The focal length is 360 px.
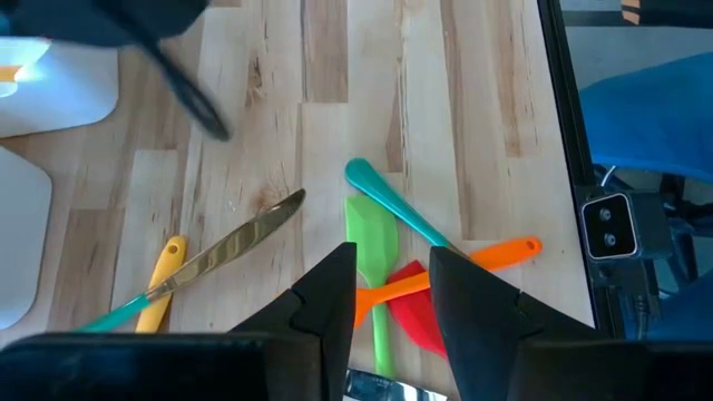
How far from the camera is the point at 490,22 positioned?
338 millimetres

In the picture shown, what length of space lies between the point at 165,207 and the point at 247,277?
8.8 centimetres

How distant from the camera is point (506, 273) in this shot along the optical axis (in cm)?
27.6

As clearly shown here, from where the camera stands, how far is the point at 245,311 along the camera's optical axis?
26.5 cm

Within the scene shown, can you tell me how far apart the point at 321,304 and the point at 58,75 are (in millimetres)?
312

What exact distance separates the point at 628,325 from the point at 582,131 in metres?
0.159

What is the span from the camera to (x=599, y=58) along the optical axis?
1.417 metres

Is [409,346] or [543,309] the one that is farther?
[409,346]

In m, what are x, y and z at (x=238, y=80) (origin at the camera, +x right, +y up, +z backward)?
(-0.105, 0.108, -0.315)

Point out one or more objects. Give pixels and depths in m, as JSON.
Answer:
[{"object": "orange handle", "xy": [490, 255], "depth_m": 0.274}, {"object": "green spatula", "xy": [373, 251], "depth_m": 0.273}, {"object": "knife", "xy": [240, 241], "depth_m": 0.262}, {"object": "red blade", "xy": [418, 318], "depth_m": 0.260}]

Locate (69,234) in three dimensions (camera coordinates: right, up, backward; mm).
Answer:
(-224, -24, -276)

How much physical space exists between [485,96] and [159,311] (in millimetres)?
313

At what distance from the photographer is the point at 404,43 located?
329 millimetres

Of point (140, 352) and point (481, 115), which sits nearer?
point (140, 352)

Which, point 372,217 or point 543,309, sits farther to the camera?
point 372,217

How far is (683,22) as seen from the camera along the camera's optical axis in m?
1.458

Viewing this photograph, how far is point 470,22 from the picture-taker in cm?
33.7

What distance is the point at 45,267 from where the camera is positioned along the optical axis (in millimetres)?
269
